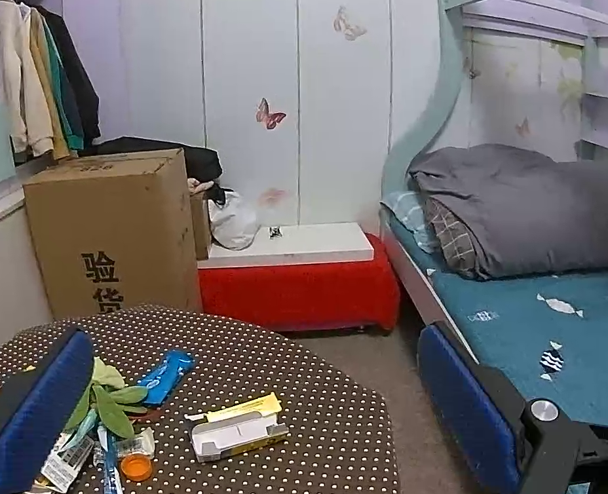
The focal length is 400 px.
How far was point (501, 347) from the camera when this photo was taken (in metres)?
0.931

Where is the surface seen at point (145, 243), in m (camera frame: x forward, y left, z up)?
(1.064, 0.438, 0.006)

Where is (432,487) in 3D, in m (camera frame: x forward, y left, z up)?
(0.992, -0.395, -0.708)

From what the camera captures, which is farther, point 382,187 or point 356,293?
point 382,187

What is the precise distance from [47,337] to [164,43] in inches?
54.48

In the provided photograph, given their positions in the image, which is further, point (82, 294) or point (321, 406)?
point (82, 294)

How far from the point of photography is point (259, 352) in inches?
20.90

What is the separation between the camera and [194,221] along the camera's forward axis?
57.37 inches

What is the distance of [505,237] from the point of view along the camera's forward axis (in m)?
1.186

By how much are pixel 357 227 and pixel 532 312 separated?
0.902 meters

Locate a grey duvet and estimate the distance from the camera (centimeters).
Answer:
[528, 210], 120.8 centimeters

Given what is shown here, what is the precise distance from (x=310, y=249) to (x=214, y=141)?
24.40 inches

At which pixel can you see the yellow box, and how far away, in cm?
(240,433), 36.0 cm

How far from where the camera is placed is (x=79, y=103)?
1213 mm

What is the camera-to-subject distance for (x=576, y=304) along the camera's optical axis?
1070mm

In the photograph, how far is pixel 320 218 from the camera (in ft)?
6.048

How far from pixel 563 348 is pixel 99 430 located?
1055 mm

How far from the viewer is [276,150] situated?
1703 millimetres
